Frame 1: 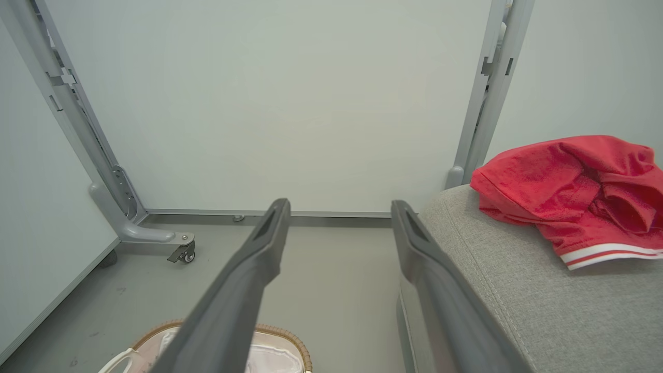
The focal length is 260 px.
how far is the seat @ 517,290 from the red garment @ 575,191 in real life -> Straight-line distance, the red garment @ 575,191 to the seat @ 517,290: 11.9 cm.
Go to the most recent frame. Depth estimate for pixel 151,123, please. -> Seen from the camera, pixel 151,123 lies at a depth of 65.8 cm.
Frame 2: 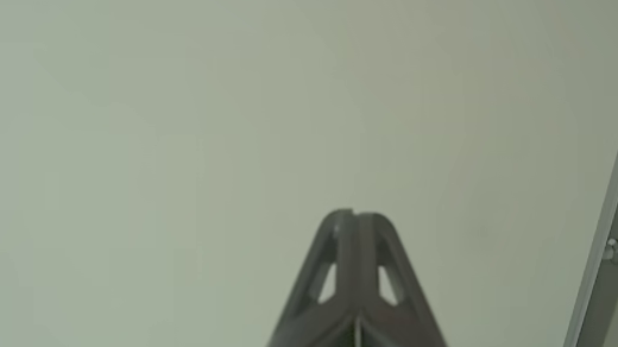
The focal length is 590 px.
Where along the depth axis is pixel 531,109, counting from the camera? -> The estimated depth of pixel 531,109 from the camera is 67.7 cm.
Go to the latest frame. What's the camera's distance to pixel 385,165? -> The depth of pixel 385,165 is 70.7 cm.
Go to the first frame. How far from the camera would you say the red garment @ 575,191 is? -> From where the picture was taken, the red garment @ 575,191 is about 25.2 cm away.
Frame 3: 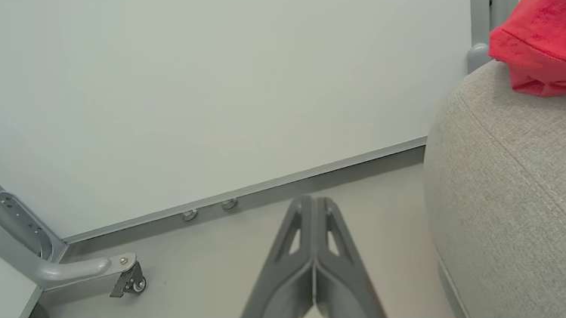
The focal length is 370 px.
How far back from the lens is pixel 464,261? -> Relative to the camera, pixel 464,261 sits at a depth of 33.8 cm.
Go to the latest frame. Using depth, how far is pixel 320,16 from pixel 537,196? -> As the crow flies, pixel 320,16 to pixel 537,196 is 45.3 cm.
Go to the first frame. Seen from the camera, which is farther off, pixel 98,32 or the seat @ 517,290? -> Of pixel 98,32 and the seat @ 517,290, the one farther from the camera is pixel 98,32.
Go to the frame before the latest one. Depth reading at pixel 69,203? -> Pixel 69,203 lies at roughly 70.6 cm from the camera.
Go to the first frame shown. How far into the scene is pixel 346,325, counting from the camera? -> Looking through the camera, pixel 346,325 is about 55.9 cm away.
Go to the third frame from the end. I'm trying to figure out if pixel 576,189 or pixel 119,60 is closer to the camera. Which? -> Of pixel 576,189 and pixel 119,60, the camera is closer to pixel 576,189.
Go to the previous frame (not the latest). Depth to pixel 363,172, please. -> Pixel 363,172 has a depth from the camera of 71.1 cm.
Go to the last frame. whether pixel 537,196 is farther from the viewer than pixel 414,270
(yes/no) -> no
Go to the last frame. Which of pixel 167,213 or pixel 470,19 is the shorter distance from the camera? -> In the depth comparison of pixel 167,213 and pixel 470,19, the closer one is pixel 470,19.
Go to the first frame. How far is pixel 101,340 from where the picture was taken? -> Seen from the camera, pixel 101,340 lies at a depth of 53.8 cm.
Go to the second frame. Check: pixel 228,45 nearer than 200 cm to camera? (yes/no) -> yes
